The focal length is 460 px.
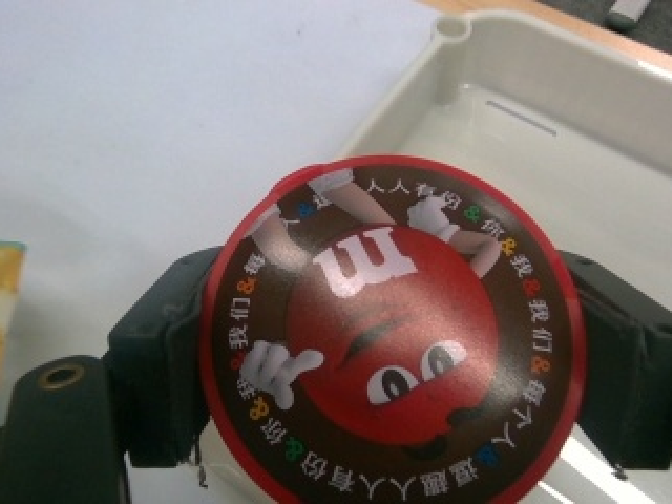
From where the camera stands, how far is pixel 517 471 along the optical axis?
67mm

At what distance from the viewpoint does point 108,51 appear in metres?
0.25

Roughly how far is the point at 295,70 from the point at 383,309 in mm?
195

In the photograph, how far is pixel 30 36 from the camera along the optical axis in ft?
0.83

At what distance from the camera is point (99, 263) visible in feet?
0.64

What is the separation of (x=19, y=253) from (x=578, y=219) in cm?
21.1

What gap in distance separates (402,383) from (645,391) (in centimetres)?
3.5

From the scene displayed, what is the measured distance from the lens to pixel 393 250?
0.07 m

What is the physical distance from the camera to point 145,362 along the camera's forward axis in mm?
65

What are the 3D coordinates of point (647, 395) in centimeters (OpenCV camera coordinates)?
(4.5, 2.1, 6.5)

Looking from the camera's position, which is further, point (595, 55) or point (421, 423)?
point (595, 55)

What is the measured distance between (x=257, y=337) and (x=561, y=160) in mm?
180

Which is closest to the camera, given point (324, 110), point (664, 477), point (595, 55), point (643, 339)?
point (643, 339)

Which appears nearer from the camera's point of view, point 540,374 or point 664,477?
point 540,374

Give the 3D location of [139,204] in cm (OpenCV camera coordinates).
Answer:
(-8.8, -2.1, 20.5)

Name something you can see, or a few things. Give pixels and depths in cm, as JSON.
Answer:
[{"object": "round red-lidded candy tub", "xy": [391, 332], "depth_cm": 7.0}, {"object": "shallow white tray", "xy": [633, 116], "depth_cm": 18.9}]

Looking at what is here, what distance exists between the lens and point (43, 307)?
187 mm

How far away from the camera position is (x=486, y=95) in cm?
21.5
